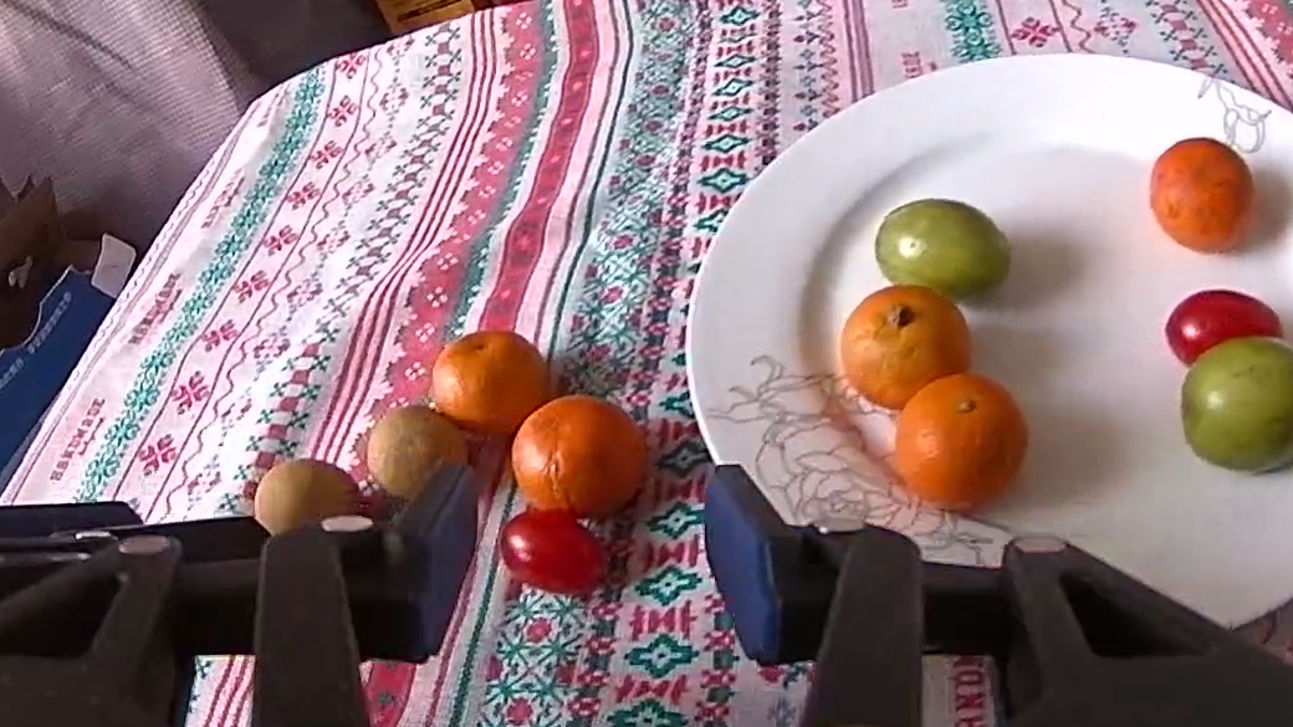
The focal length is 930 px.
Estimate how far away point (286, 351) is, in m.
0.322
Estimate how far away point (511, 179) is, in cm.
35.5
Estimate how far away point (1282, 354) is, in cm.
15.5
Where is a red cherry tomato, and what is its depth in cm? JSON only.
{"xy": [1206, 320], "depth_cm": 18.2}
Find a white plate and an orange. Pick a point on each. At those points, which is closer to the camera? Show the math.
White plate: pixel (1054, 146), depth ≈ 26.2 cm
Orange: pixel (903, 336), depth ≈ 20.3 cm
Comparison: 20.3 < 26.2
Answer: orange
